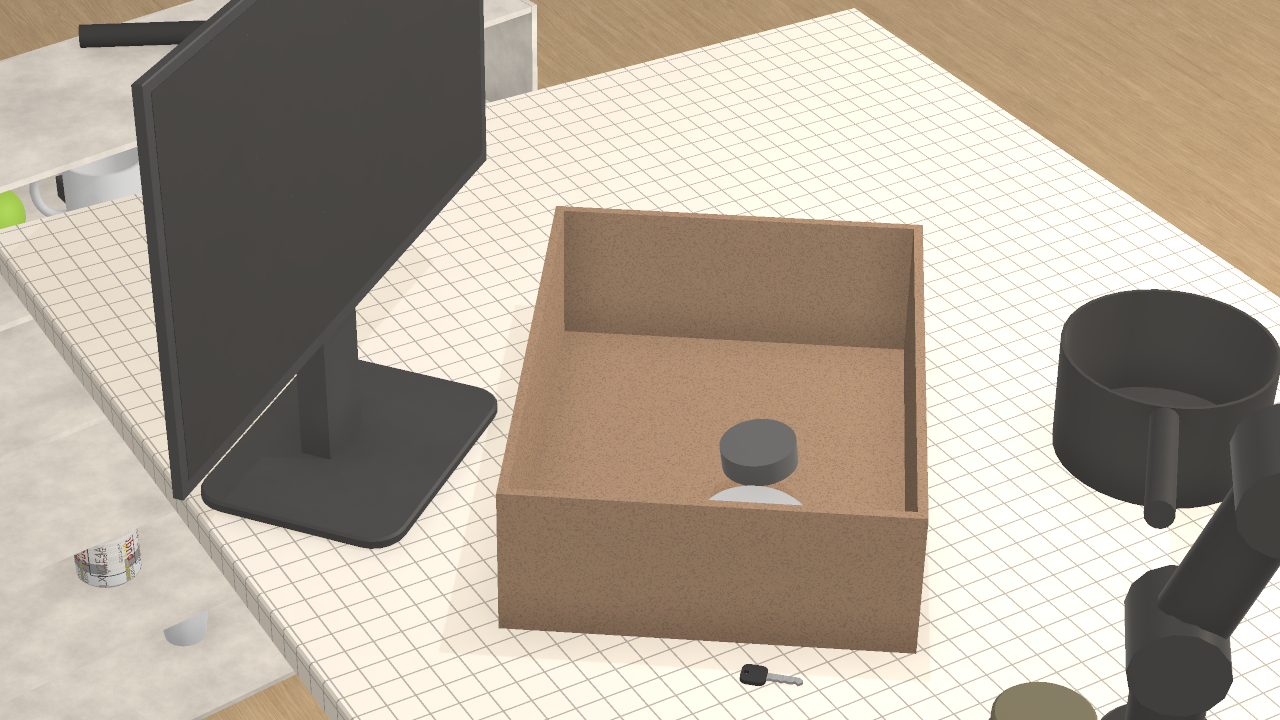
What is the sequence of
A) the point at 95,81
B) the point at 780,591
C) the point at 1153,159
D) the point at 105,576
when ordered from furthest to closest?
the point at 1153,159
the point at 105,576
the point at 95,81
the point at 780,591

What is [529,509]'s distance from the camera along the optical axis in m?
1.860

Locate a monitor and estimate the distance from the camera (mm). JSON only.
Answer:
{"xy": [290, 244], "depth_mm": 1899}

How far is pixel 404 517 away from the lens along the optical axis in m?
2.013

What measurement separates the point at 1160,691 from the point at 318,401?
2.281ft

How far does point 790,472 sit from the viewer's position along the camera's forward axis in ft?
6.606

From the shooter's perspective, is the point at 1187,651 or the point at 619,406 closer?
the point at 1187,651

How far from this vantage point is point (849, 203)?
95.93 inches

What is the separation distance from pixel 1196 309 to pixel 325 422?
69.9 cm

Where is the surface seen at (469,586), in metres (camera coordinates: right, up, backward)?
(-0.125, -0.167, -1.960)

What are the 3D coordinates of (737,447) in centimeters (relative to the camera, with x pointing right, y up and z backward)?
(7.4, -6.6, -201.8)

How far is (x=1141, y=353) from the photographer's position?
2168 millimetres

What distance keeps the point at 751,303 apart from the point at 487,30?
0.901 metres

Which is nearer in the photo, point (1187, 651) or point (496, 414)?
point (1187, 651)

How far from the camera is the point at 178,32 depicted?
2.819 m

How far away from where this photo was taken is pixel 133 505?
9.555 ft

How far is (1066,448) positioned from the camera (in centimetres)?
208.6

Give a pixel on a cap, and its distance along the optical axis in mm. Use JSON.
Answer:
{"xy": [759, 452], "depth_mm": 2010}

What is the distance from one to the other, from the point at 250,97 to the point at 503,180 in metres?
0.686
